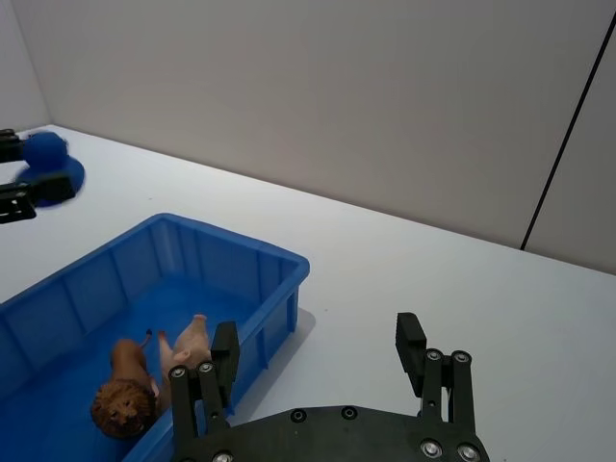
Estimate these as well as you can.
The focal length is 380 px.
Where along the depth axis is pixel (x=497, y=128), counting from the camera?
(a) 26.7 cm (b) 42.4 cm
b
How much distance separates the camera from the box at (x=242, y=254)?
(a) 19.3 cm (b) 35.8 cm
b
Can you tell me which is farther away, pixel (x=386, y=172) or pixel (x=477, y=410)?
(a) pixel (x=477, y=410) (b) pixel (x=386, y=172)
b
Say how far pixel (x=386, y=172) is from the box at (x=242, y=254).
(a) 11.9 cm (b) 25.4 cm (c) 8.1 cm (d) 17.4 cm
b
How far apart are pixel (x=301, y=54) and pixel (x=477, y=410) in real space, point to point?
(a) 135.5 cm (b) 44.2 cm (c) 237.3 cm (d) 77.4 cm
b
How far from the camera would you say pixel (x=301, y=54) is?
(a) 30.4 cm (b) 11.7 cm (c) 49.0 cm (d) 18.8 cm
c
